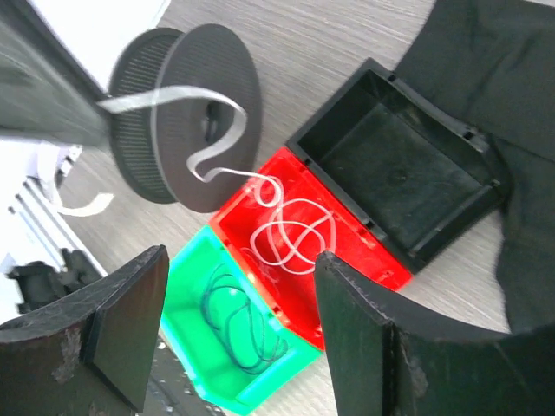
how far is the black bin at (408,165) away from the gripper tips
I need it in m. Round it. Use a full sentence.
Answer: The distance from the fingertips to the black bin at (408,165) is 0.32 m.
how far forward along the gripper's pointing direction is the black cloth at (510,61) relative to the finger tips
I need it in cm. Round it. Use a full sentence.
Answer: The gripper's remaining advance to be level with the black cloth at (510,61) is 26 cm.
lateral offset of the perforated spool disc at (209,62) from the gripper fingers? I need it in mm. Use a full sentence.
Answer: The TCP must translate sideways to align with the perforated spool disc at (209,62), by 34 mm left.
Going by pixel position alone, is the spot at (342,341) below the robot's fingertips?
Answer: Yes.
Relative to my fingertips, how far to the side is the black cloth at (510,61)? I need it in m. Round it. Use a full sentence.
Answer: The sideways correction needed to align the end effector with the black cloth at (510,61) is 0.26 m right.
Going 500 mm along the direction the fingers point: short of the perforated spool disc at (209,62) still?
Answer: no
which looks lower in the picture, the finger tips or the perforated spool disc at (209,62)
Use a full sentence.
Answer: The finger tips are lower in the picture.
